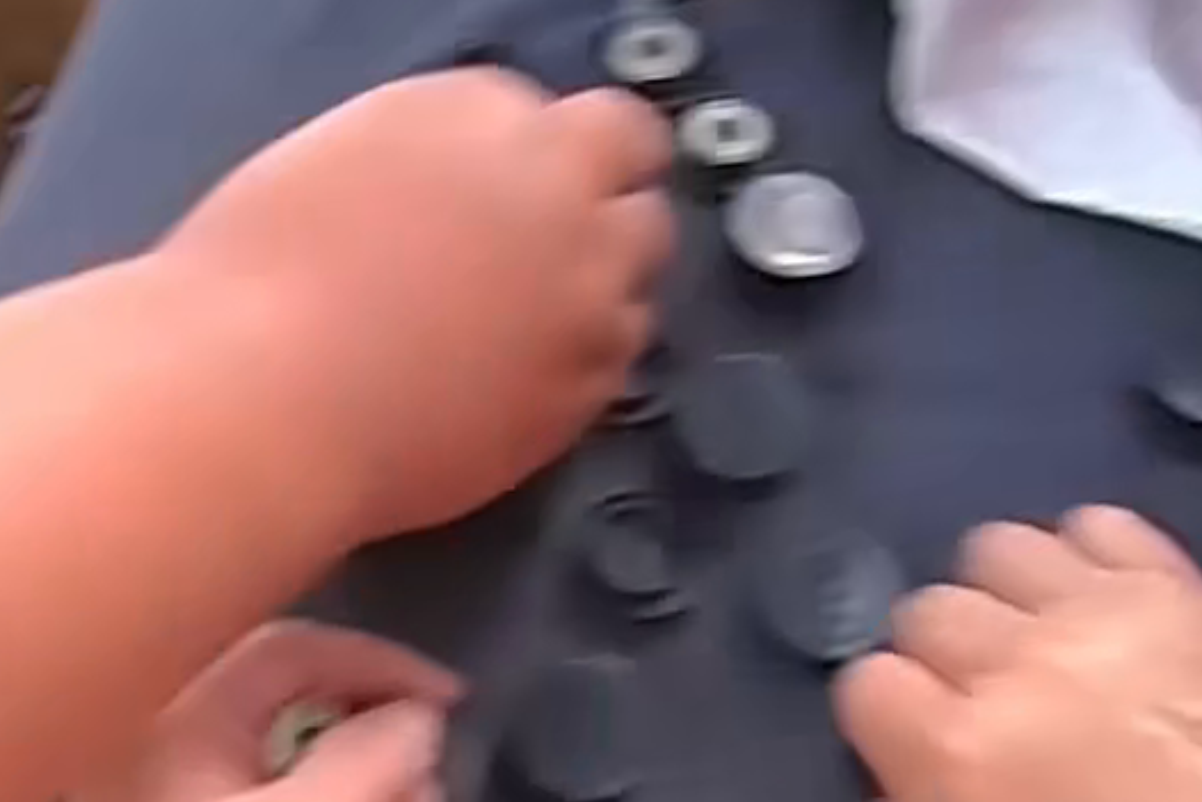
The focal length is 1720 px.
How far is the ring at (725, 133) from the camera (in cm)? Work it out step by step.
Opposite edges: (674, 133), (776, 133)
Real size ~ 2.8 cm
Apparent size = 776 - 674 = 102 px
Distance from the camera = focal length * real size / apparent size = 1720 * 2.8 / 102 = 47.2 cm
